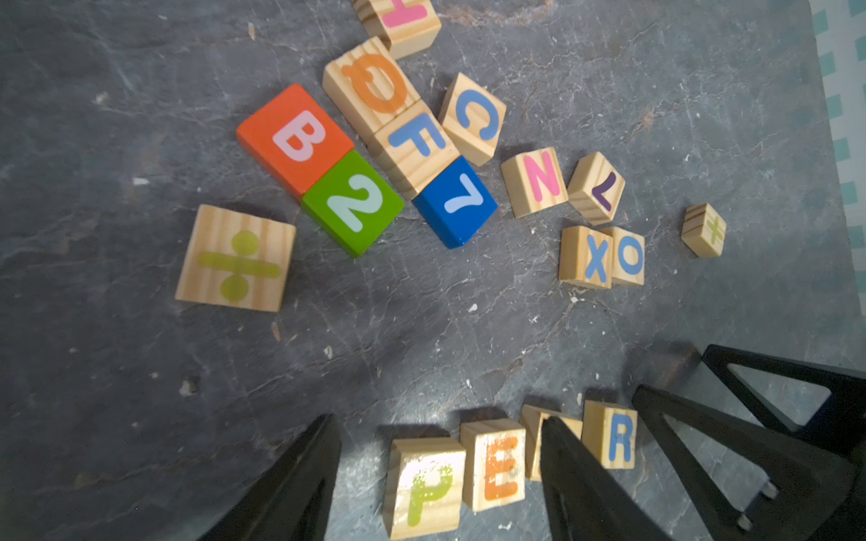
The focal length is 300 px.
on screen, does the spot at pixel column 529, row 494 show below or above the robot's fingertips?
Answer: In the shot, the spot at pixel column 529, row 494 is below the robot's fingertips.
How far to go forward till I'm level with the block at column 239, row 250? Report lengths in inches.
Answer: Approximately 1.3 inches.
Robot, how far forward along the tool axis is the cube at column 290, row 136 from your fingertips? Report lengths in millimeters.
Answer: 58 millimeters forward.
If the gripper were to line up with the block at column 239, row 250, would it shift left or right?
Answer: Should be left.
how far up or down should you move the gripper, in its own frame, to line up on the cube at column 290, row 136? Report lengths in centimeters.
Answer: The gripper should go 7.7 centimeters up.
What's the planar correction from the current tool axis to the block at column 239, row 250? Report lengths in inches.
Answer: It's 2.7 inches left and 1.8 inches up.
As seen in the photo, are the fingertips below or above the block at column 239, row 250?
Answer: In the photo, the fingertips are below the block at column 239, row 250.
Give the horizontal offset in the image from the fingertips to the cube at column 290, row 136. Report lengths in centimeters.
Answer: Close to 5.4 centimeters left.
